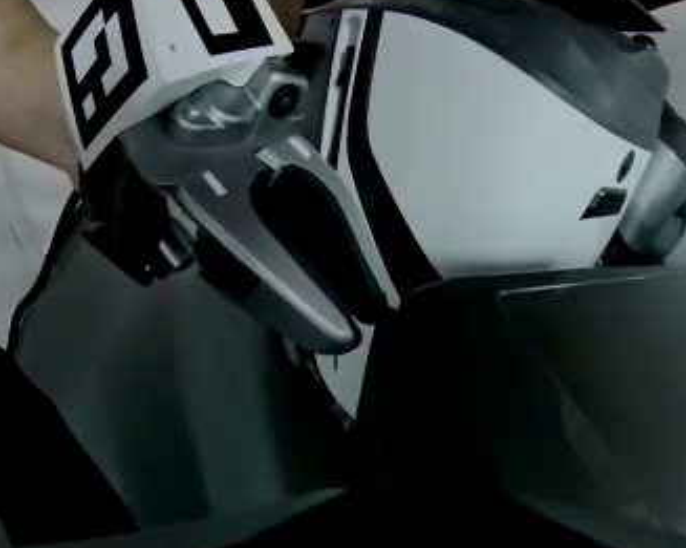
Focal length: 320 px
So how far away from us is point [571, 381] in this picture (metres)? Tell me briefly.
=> 0.128 m from the camera.
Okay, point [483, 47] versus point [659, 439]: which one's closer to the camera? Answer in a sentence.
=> That would be point [659, 439].
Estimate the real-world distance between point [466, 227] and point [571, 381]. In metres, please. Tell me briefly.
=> Estimated: 0.281 m.
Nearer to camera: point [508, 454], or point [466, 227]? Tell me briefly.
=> Going with point [508, 454].
